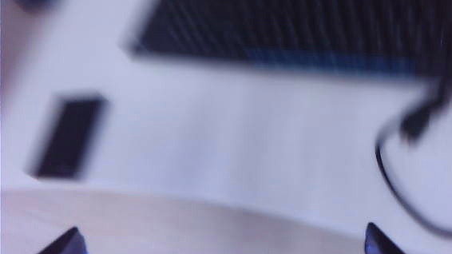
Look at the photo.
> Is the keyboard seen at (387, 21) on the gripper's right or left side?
right
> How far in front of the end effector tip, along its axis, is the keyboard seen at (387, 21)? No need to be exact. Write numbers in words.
thirty-one centimetres
